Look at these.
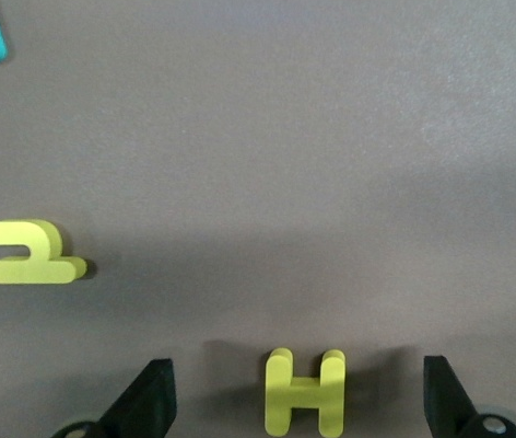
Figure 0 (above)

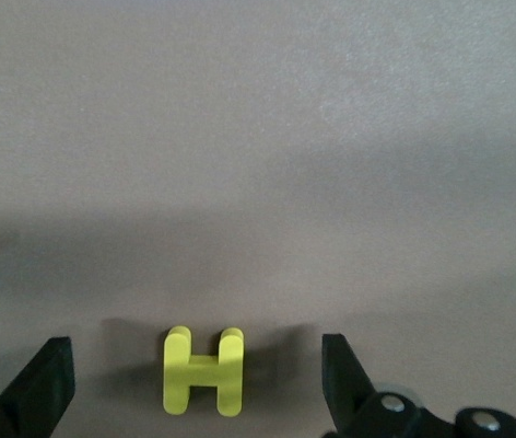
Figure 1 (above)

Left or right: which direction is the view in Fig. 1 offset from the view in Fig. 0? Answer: right
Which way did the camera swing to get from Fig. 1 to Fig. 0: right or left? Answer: left
